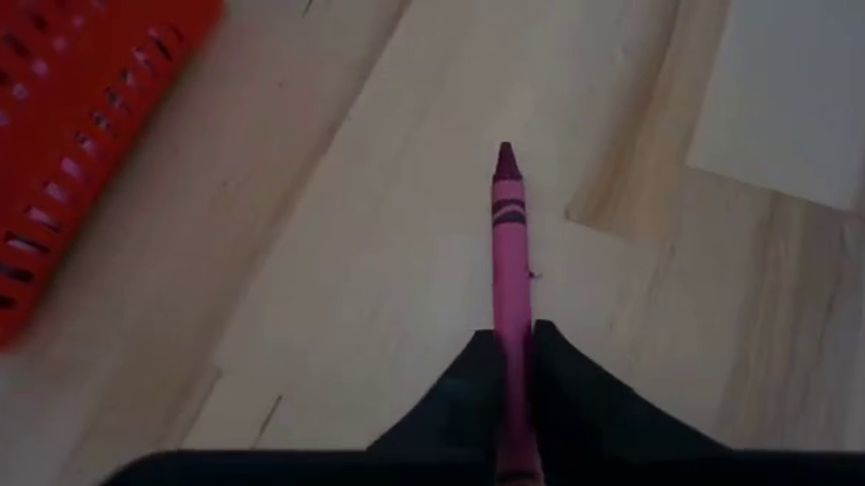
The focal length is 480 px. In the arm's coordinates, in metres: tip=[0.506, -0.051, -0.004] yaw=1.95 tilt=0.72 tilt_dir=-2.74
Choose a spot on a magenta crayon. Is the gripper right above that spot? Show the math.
Magenta crayon: at (504, 243)
Spot straight below the gripper: (513, 350)
Offset right in the image ≈ -0.002 m
Offset up in the image ≈ 0.019 m
Image right, in the arm's axes = (cos(yaw), sin(yaw)) = (cos(1.95), sin(1.95)) = (-0.370, 0.929)
Image up, in the arm's axes = (-sin(yaw), cos(yaw)) = (-0.929, -0.370)
Move = offset right × image right + offset up × image up = -0.002 × (-0.370, 0.929) + 0.019 × (-0.929, -0.370) = (-0.017, -0.009) m
New position = tip + move = (0.506, -0.051) + (-0.017, -0.009) = (0.489, -0.060) m
Length of the move = √((-0.017)² + (-0.009)²) = 0.019 m
Lined up (within 0.02 m)? 0.019 < 0.02, so yes
